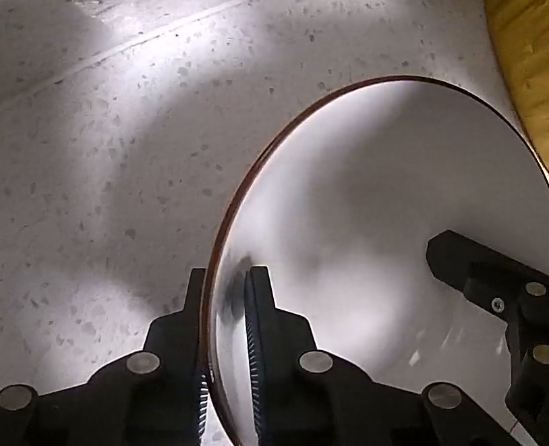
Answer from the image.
Please give distance of point 153,140 from point 465,308. Use mm.
139 millimeters.
Would you say point 1,116 sits under 70 millimeters away from the camera?
No.
What's the depth to point 153,140, in mm?
149 millimeters.
Let me know whether point 465,308 is farther from the camera than 300 millimeters.
No.
what's the real distance point 38,259 to point 143,69
Use mm.
83 millimeters.
What's the depth of point 143,69 in this frame, in mm?
149 millimeters.
Find the real distance, not the image one, between point 454,225 and point 185,236. Use mm.
103 millimeters.
what is distance of point 38,259 to the camera
Use mm.
134 millimeters.
